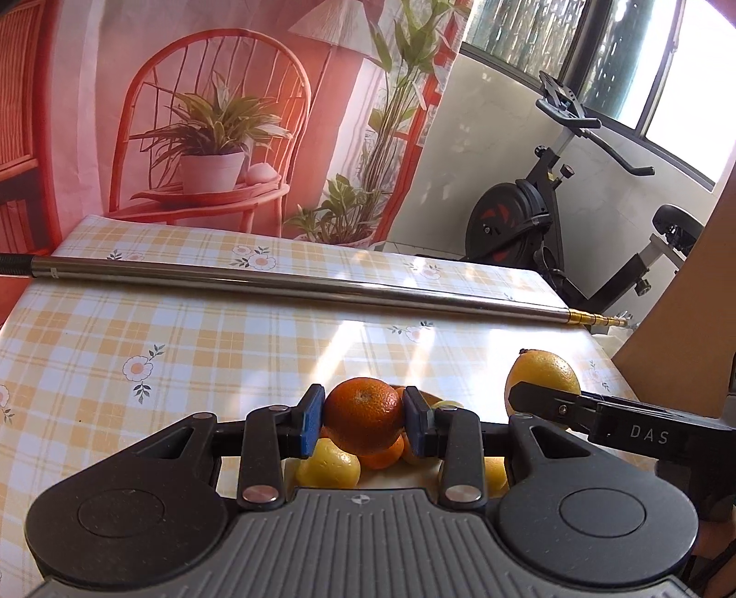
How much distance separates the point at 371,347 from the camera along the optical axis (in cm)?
39.0

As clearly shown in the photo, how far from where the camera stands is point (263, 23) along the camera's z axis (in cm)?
43.6

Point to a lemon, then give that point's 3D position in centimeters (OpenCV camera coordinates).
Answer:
(543, 375), at (11.5, 4.0, 19.4)

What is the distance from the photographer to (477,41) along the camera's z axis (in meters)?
1.165

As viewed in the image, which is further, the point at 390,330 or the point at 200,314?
the point at 390,330

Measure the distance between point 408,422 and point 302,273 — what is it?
366 millimetres

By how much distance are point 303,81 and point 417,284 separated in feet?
1.592

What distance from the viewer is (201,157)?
0.556 m

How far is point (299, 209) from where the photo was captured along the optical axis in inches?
33.97

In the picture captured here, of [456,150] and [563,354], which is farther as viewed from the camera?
[456,150]

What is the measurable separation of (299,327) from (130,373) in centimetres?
19.0

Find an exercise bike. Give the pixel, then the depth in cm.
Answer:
(552,203), 109.2 cm

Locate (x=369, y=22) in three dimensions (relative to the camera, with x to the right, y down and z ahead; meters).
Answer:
(0.019, -0.646, 0.568)

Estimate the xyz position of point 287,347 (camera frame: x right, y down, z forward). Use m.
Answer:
(-0.077, 0.038, 0.355)

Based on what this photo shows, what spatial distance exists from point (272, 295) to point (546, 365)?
1.007ft

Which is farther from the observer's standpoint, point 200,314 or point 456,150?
point 456,150

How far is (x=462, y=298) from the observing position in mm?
475

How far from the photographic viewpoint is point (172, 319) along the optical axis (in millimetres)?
333

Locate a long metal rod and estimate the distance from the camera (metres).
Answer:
[299,288], 0.402 metres

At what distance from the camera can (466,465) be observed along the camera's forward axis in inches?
2.76

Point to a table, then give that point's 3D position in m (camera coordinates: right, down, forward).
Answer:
(207, 350), at (-0.154, 0.039, 0.320)
